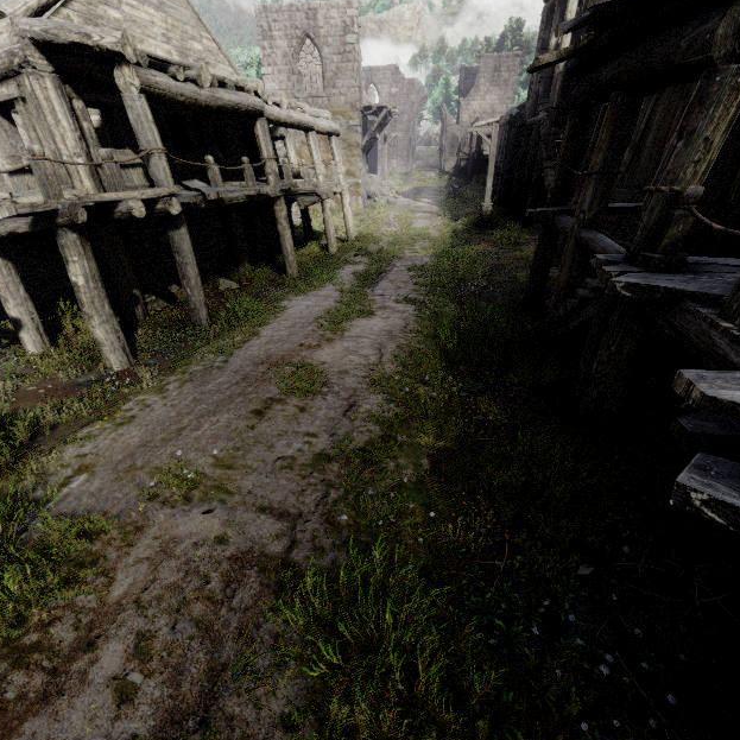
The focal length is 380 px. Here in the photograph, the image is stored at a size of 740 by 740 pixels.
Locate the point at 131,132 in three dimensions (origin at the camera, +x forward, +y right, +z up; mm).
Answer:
(9546, -6015, 5986)

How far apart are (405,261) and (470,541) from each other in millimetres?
11826

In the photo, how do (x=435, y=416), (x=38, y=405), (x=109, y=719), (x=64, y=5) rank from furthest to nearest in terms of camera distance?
(x=64, y=5) → (x=38, y=405) → (x=435, y=416) → (x=109, y=719)

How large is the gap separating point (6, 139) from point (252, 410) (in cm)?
894

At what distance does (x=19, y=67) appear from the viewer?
747 cm

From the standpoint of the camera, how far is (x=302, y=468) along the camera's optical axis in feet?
14.1

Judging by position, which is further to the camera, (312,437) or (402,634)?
(312,437)

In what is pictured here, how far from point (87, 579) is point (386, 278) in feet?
33.8

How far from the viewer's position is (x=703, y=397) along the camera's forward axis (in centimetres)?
214

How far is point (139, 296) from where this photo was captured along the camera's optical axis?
948cm

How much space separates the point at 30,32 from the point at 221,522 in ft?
32.7

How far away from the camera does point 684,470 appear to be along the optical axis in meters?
2.09

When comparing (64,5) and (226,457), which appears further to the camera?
(64,5)

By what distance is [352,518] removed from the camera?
3.68 metres

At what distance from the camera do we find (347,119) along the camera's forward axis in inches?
965

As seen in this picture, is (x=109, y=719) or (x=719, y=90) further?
(x=719, y=90)

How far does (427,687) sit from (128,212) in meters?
7.79

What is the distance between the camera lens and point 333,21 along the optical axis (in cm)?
2230

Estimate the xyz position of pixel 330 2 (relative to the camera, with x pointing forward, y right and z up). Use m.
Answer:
(21.91, -2.28, 21.27)

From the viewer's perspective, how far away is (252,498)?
3.92m

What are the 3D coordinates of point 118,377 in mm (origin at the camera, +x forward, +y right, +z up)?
(6705, -4441, -122)

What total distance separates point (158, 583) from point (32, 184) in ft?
33.1

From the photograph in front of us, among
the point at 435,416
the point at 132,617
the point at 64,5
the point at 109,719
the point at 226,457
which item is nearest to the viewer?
the point at 109,719
